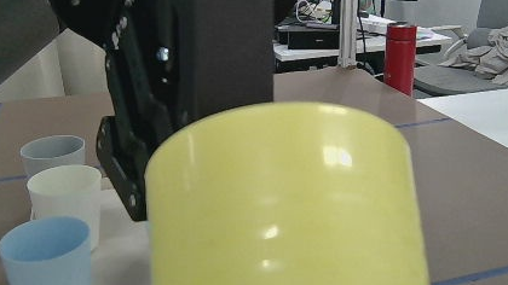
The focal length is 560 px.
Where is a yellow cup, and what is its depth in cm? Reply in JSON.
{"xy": [289, 273], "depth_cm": 10.8}
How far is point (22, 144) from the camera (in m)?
0.93
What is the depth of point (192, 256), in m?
0.12
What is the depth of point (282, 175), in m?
0.11
